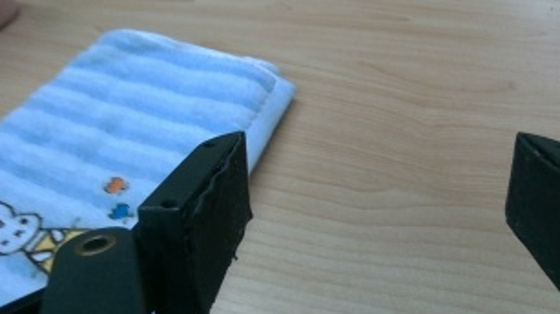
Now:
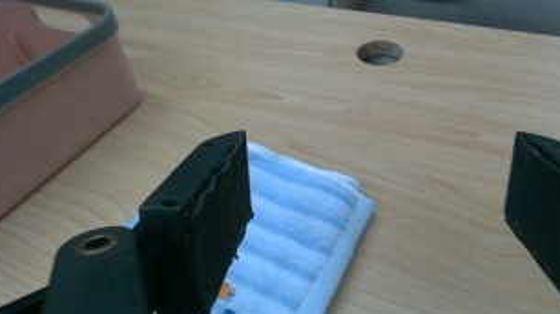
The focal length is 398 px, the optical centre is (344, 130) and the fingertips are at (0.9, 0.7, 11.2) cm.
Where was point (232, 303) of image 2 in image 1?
[125, 197]
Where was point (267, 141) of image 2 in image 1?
[170, 34]
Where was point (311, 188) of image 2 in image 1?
[220, 73]
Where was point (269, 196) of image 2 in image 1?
[171, 87]
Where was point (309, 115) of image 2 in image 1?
[223, 14]
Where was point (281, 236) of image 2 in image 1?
[187, 125]
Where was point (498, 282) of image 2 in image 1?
[432, 151]
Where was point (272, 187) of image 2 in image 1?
[176, 77]
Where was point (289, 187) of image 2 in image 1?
[195, 75]
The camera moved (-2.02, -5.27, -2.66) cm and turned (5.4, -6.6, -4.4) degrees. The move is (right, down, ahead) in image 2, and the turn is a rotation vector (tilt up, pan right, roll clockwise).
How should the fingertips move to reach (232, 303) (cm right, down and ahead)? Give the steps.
In image 1: (125, 197)
Lens distortion: small
With the camera's turn undone = (125, 197) rotated by (-5.4, 6.6, 4.4) degrees = (172, 217)
Parallax in y = 217 − 303 = -86 px
Pixels from centre = 217 − 130 = 87 px
Depth = (focal length × move down − pixels from centre × move ahead) / parallax = (398 × (-5.27) − 87 × (-2.66)) / (-86) = (-2097.46 − (-231.42)) / (-86) = -1866.04 / (-86) = 21.7 cm
Right of the camera = (x − centre x) × depth / focal length = (232 − 344) × 21.7 / 398 = -6.1 cm
Down from the camera = (y − centre y) × depth / focal length = (303 − 130) × 21.7 / 398 = 9.4 cm
From the fingertips = (right, down, depth) − fingertips = (-6.1, 9.4, 21.7) − (0.9, 0.7, 11.2) = (-7.0, 8.7, 10.5) cm
Between the fingers? no
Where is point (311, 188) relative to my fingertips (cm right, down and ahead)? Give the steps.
In image 1: (220, 73)
Lens distortion: small
With the camera's turn undone = (220, 73) rotated by (-5.4, 6.6, 4.4) degrees = (273, 105)
Parallax in y = 105 − 188 = -83 px
Pixels from centre = 105 − 130 = -25 px
Depth = (focal length × move down − pixels from centre × move ahead) / parallax = (398 × (-5.27) − (-25) × (-2.66)) / (-83) = (-2097.46 − 66.5) / (-83) = -2163.96 / (-83) = 26.1 cm
Right of the camera = (x − centre x) × depth / focal length = (311 − 344) × 26.1 / 398 = -2.2 cm
Down from the camera = (y − centre y) × depth / focal length = (188 − 130) × 26.1 / 398 = 3.8 cm
From the fingertips = (right, down, depth) − fingertips = (-2.2, 3.8, 26.1) − (0.9, 0.7, 11.2) = (-3.1, 3.1, 14.9) cm
Between the fingers? no
